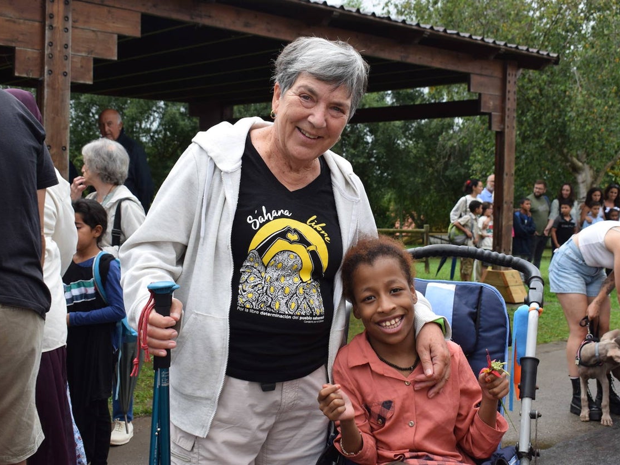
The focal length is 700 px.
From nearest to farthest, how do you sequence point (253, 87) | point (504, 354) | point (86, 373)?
point (504, 354), point (86, 373), point (253, 87)

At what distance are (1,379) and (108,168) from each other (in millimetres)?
2356

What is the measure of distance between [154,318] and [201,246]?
354 millimetres

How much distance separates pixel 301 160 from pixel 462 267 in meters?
10.1

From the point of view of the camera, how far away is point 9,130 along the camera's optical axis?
236cm

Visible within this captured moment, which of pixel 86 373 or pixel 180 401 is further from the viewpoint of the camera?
pixel 86 373

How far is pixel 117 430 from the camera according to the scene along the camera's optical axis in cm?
476

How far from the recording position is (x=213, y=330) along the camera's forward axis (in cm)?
213

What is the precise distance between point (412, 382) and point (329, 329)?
1.34ft

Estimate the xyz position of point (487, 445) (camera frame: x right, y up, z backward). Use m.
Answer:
(0.63, -0.76, -2.48)

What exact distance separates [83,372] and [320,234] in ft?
7.42

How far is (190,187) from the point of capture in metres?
2.17

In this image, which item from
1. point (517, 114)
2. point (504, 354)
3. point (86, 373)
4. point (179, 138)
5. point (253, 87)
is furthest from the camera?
point (179, 138)

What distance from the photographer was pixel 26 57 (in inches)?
229

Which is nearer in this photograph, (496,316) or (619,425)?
(496,316)

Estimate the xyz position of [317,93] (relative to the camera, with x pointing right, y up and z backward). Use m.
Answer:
(0.02, 0.44, -2.21)

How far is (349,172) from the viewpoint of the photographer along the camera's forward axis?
247 cm

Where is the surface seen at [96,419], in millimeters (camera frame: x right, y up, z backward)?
(-1214, -1066, -3978)

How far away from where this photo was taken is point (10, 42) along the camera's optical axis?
18.9 feet

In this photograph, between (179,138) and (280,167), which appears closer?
(280,167)

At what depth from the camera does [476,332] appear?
2.99 meters

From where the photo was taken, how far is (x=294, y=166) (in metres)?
2.33

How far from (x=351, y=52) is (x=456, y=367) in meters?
1.20
